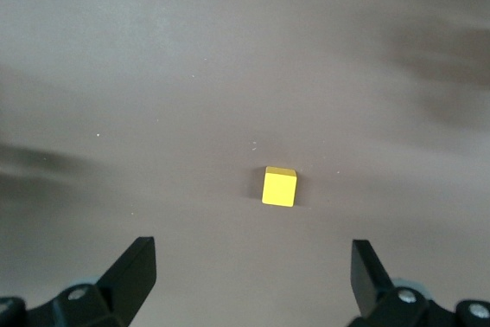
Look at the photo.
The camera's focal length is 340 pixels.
For alignment with the yellow block near x=279, y=187, the direction of travel is right.
The estimated depth of the yellow block near x=279, y=187 from the camera is 20.6 inches.
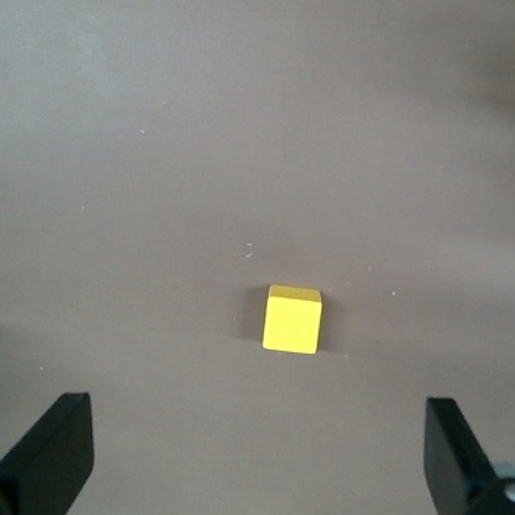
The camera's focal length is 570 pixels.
The estimated depth of the yellow block near x=292, y=311 from the camera is 20.3 inches.
